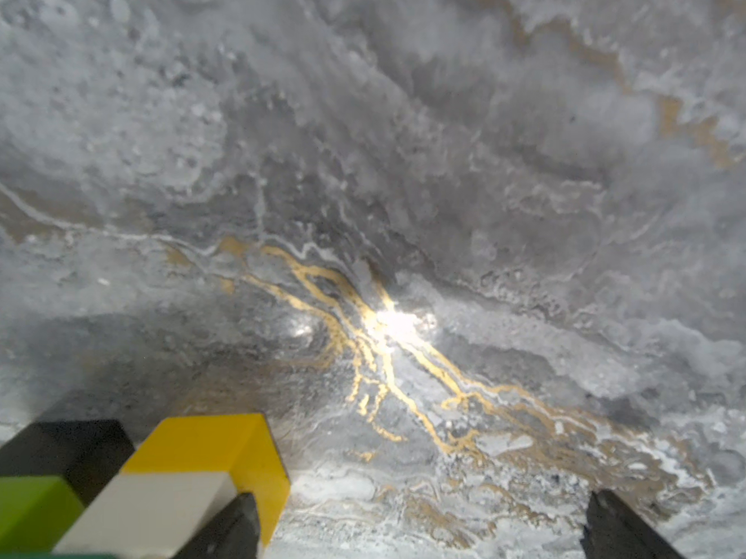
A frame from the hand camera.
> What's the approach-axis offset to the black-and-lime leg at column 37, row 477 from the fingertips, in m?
0.005 m
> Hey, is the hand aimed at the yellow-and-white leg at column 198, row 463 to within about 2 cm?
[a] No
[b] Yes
[a]
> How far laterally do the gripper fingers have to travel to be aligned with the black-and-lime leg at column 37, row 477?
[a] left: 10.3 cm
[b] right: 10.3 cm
[a]
